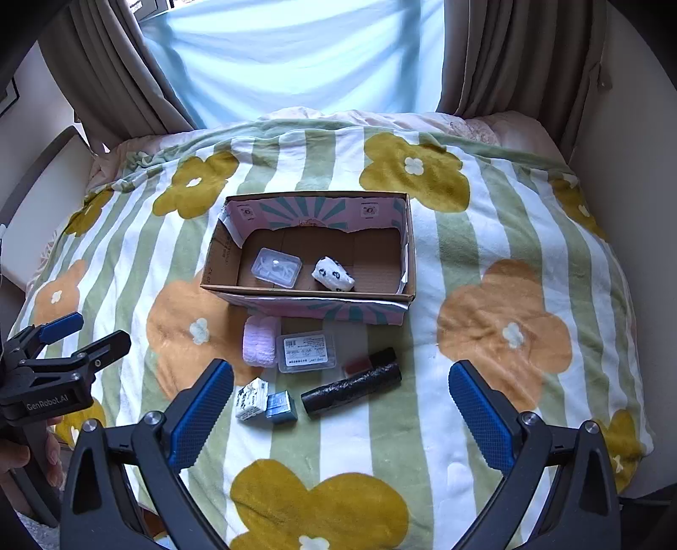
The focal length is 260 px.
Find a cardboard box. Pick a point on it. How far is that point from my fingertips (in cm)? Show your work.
Where the fingertips would meet: pixel (340, 360), depth ≈ 12.9 cm
Cardboard box: pixel (363, 229), depth ≈ 46.5 cm
Forward = object depth - fingertip depth = 46.5 - 12.9 = 33.6 cm
Right of the fingertips ≈ 4.4 cm
Down from the fingertips ≈ -14.5 cm
Distance = √(forward² + right² + down²) = √(33.6² + 4.4² + (-14.5)²) = 36.9 cm
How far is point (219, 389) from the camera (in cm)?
9.6
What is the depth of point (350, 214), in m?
0.421
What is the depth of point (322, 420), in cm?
34.7
